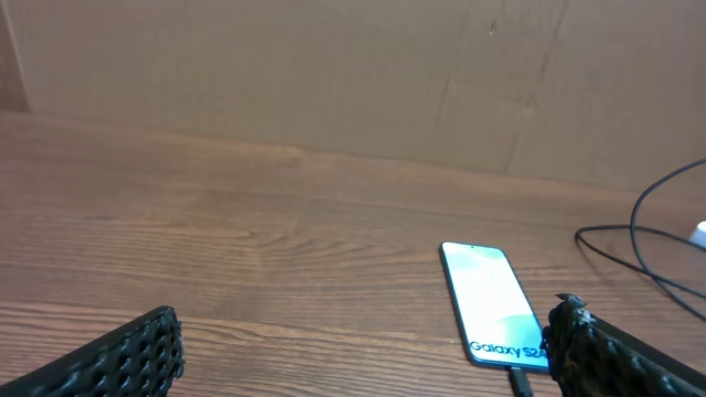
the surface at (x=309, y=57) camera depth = 55.2 cm
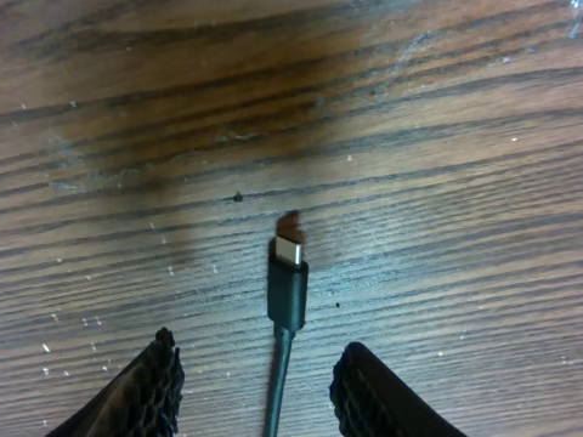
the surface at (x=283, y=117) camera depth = 9.6 cm
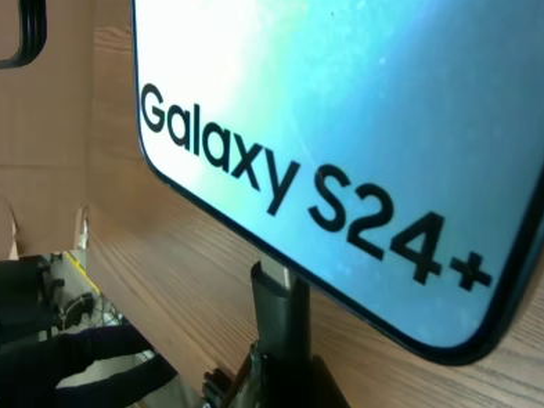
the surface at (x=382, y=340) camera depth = 35.5 cm
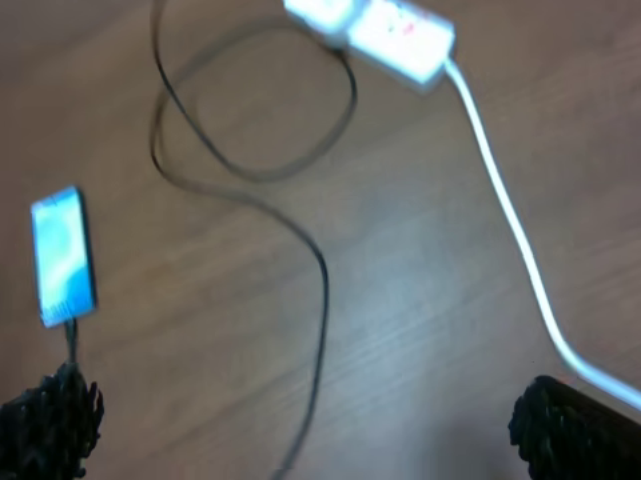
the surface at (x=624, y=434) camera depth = 6.8 cm
